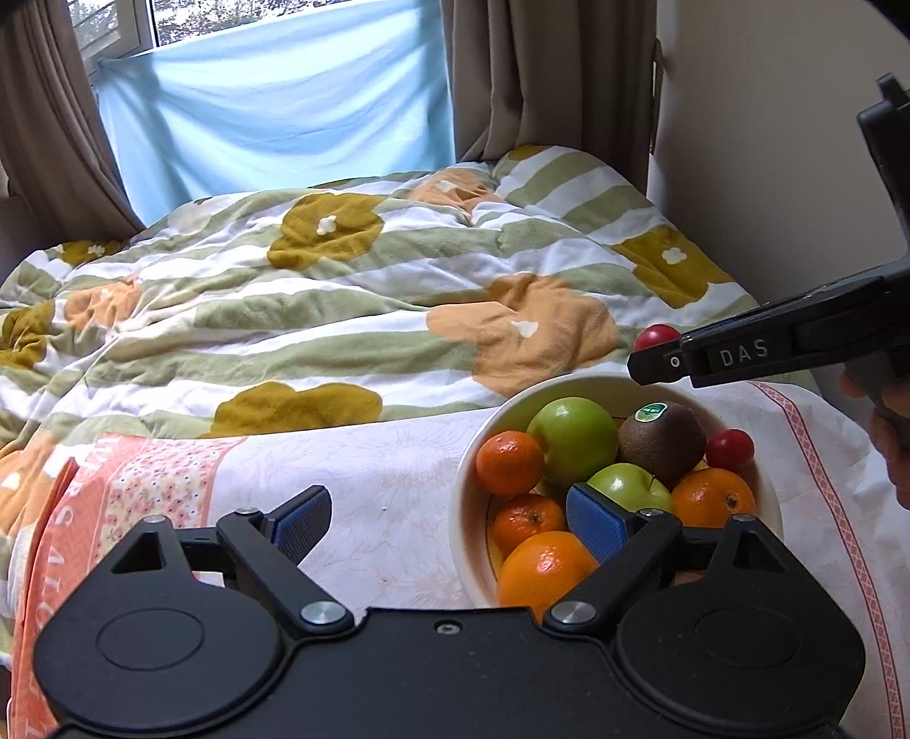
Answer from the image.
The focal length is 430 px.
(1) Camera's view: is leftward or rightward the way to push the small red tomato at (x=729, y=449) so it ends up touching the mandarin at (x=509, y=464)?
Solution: leftward
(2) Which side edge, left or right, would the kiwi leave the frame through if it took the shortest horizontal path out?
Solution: right
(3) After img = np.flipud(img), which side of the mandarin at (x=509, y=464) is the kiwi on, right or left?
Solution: right
